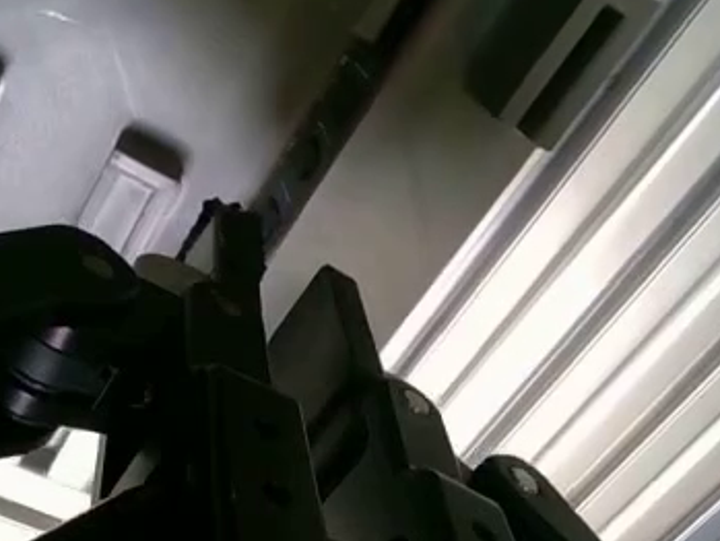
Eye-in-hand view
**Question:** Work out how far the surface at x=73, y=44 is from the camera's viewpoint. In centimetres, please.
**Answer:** 17.8

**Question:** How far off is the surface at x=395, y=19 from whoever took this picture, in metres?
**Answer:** 0.169

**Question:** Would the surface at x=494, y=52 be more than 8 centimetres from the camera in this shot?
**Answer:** yes

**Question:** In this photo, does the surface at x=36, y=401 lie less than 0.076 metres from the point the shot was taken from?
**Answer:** no

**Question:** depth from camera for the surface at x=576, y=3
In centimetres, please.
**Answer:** 17.5

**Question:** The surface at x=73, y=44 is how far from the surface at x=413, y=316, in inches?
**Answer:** 4.5

